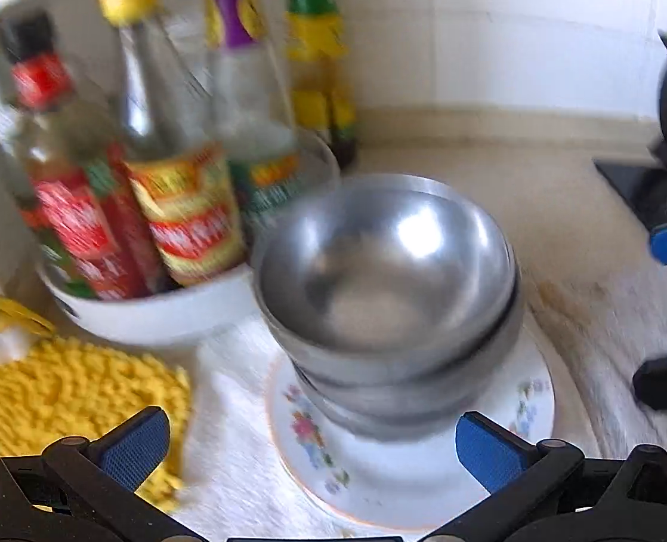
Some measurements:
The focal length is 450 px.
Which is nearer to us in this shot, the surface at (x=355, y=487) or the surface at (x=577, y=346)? surface at (x=355, y=487)
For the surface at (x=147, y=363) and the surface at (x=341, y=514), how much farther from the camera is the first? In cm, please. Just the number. 10
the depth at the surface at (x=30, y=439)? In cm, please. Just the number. 26
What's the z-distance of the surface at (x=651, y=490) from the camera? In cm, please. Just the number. 7
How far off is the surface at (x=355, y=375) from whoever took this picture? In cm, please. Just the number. 16
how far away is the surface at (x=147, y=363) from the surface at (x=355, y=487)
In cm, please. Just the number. 18
